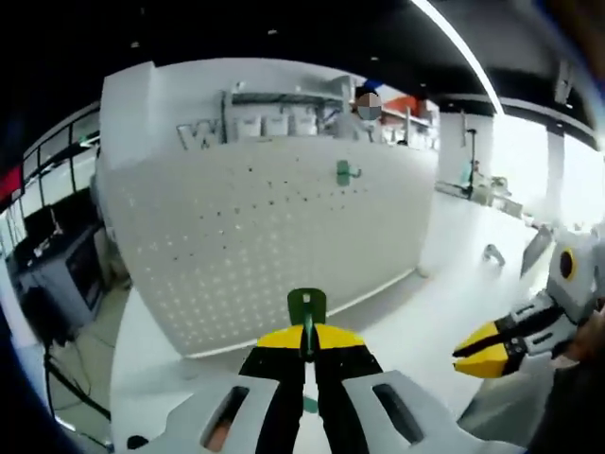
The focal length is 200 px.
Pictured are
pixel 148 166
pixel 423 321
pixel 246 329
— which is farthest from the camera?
pixel 423 321

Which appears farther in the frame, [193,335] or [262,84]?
[262,84]

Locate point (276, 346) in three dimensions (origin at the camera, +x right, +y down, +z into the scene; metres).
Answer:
(-0.013, 0.051, 0.079)

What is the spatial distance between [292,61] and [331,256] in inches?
123.03

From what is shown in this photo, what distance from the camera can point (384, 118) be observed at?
3035 mm

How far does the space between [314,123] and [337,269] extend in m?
2.25

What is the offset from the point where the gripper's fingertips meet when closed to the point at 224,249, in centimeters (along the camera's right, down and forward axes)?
(-11.5, -2.4, 15.4)

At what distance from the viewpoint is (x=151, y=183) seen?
0.650 ft

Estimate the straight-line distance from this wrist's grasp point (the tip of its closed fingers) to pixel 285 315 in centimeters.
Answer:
28.5

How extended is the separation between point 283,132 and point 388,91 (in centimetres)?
273.4

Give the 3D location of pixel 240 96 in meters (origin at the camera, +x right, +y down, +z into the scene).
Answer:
(-0.710, -1.490, 1.772)

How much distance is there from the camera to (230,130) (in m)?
1.76

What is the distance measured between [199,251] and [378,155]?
1.156ft

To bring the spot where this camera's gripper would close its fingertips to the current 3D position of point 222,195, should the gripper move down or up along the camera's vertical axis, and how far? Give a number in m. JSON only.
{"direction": "up", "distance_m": 0.099}

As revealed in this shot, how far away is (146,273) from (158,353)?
0.24 metres

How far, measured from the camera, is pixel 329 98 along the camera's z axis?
2.29 metres

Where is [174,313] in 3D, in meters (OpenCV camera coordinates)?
(-0.222, 0.140, 0.268)

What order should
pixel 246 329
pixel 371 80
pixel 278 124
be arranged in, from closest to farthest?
pixel 246 329 → pixel 278 124 → pixel 371 80

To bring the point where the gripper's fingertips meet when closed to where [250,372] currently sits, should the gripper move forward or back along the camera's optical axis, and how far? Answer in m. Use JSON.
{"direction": "back", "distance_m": 0.066}

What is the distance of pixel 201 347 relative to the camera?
1.036 ft

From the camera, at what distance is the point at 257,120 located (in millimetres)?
1846

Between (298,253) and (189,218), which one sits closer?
(189,218)

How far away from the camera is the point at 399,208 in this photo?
1.422 ft

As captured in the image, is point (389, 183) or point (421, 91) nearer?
point (389, 183)

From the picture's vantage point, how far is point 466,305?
0.40m

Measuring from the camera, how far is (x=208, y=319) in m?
0.30

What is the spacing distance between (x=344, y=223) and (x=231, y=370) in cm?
36.0
